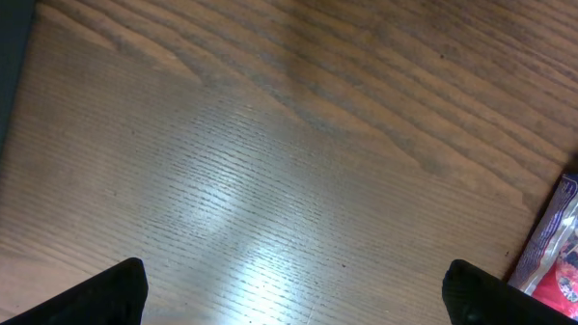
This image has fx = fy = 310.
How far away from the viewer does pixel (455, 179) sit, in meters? Around 0.22 meters.
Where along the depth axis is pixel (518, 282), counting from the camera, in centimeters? It's roughly 23 centimeters from the lens.
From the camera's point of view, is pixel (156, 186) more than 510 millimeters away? nope
